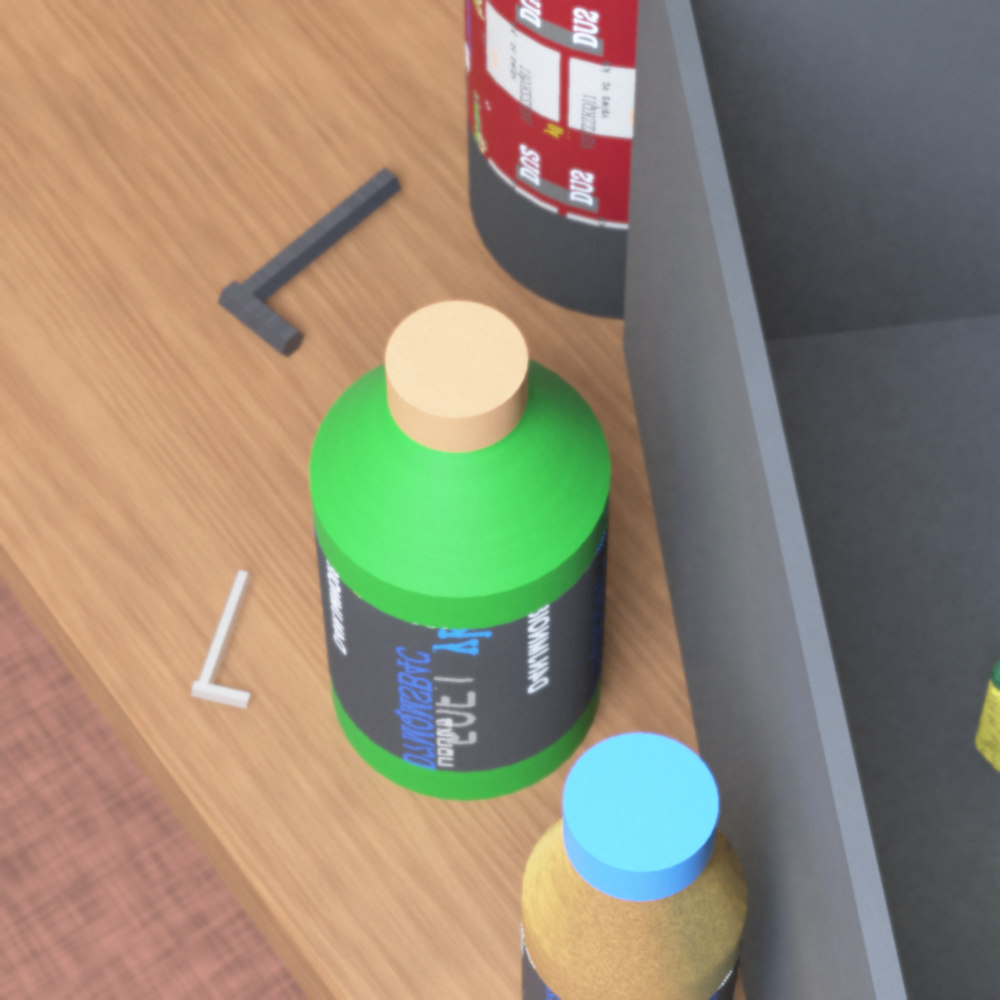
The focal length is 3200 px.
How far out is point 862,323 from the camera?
0.838 metres

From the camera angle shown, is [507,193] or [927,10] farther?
[507,193]

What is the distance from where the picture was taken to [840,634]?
79.1 centimetres

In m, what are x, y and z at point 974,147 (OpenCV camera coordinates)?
(0.116, -0.086, 0.781)

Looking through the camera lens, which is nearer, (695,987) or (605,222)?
(695,987)

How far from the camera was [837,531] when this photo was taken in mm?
807

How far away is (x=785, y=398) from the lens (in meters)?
0.829

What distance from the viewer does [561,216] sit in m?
0.816

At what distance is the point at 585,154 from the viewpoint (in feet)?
2.595

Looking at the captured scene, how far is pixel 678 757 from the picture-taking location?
0.624m

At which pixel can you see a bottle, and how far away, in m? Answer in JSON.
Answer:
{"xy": [634, 883], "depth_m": 0.616}

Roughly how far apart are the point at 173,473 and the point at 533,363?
141 mm

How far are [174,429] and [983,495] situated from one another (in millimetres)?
209

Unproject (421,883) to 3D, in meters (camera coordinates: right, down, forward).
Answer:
(-0.019, 0.091, 0.758)

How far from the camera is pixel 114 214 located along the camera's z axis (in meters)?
0.866

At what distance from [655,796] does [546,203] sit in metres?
0.237

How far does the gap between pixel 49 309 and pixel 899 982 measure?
14.62 inches

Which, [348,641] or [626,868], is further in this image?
[348,641]
